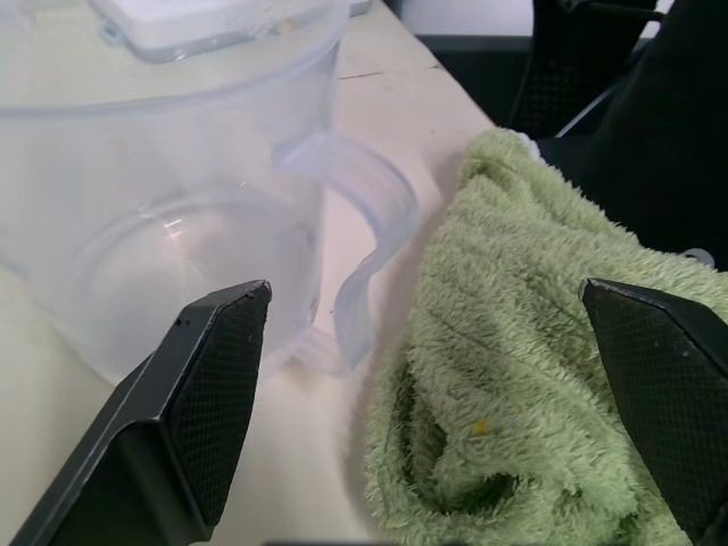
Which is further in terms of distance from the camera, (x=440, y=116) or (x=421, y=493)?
(x=440, y=116)

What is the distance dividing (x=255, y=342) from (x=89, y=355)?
0.296 feet

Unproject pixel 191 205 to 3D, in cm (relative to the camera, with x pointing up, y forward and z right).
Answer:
(2.8, 19.2, -7.2)

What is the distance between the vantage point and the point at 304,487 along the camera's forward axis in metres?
0.13

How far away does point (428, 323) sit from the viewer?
0.454 feet

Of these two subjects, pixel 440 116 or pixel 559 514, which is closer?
pixel 559 514

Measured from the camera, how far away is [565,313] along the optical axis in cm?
12.2

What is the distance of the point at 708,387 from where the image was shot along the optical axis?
6.4cm

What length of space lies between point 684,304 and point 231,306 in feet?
0.25

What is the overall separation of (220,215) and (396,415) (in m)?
0.11

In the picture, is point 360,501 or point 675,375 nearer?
point 675,375

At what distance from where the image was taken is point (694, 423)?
0.07 metres

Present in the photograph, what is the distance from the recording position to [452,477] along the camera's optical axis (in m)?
0.11

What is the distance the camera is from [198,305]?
0.08m

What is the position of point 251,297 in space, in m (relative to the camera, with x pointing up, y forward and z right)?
(-0.005, 0.091, -0.022)

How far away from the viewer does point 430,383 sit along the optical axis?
4.87 inches

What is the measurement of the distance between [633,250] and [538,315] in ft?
0.11

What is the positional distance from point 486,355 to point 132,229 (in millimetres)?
145

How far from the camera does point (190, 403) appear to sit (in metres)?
0.06

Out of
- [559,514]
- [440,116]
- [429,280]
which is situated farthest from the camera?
[440,116]

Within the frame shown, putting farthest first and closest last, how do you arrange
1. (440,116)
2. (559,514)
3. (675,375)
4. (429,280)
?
(440,116)
(429,280)
(559,514)
(675,375)

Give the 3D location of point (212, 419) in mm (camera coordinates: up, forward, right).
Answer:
(-22, 67, -22)

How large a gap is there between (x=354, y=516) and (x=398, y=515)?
18mm
